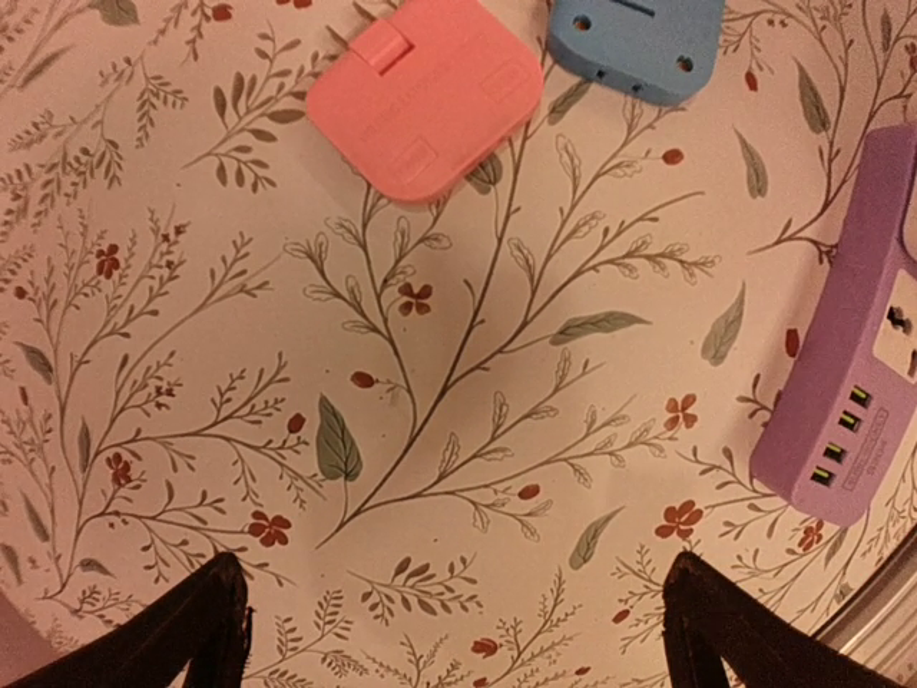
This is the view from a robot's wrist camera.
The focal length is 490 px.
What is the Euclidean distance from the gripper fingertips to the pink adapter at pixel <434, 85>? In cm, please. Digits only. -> 13.4
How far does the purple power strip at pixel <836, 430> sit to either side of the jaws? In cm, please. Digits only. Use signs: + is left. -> -13.2
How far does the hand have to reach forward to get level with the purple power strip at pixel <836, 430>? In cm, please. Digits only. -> 4.4
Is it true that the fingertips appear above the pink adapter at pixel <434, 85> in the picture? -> no
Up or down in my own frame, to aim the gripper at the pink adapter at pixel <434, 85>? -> up
